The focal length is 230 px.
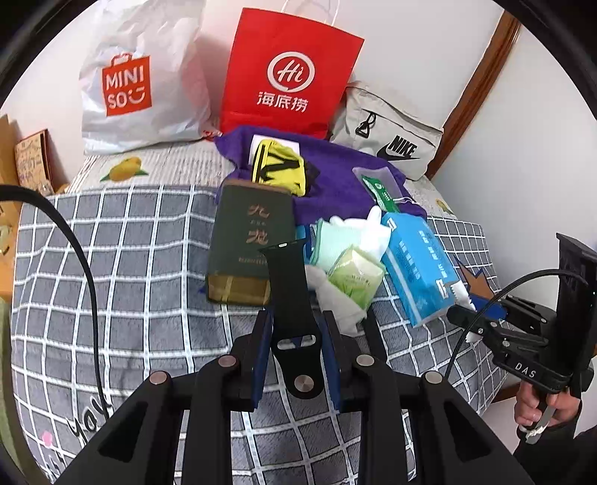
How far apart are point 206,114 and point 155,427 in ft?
1.53

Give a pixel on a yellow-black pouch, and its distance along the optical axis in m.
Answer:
(278, 168), 0.304 m

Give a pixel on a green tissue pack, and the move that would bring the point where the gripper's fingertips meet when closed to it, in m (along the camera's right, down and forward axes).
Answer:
[358, 276], offset (0.070, -0.016, 0.115)

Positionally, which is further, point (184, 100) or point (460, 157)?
point (460, 157)

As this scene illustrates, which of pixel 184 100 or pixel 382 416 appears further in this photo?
pixel 184 100

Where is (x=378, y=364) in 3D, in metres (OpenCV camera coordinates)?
(0.031, 0.039, 0.075)

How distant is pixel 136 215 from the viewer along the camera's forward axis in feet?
0.75

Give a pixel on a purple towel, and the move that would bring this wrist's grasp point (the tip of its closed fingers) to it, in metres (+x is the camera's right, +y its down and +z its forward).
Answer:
(336, 175), offset (0.079, -0.193, 0.279)

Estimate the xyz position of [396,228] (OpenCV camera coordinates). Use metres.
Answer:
(0.139, -0.042, 0.291)

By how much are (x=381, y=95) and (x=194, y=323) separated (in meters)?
0.55

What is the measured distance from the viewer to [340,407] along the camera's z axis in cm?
6.7

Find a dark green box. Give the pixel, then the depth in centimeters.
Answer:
(250, 239), 19.5 centimeters

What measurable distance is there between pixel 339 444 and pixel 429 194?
630 mm

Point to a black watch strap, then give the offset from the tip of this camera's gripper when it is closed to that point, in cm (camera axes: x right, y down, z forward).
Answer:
[289, 284], offset (-0.3, -2.2, -0.8)

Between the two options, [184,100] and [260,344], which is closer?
[260,344]

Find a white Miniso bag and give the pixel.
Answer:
(138, 82)

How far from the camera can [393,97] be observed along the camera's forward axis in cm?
42.2

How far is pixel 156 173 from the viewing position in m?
0.29

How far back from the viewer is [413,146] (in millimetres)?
469

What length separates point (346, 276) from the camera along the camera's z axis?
246 millimetres

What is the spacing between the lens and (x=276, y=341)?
113mm

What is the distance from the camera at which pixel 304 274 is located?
12.4 cm

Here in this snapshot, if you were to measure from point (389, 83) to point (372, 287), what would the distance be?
59.6 centimetres
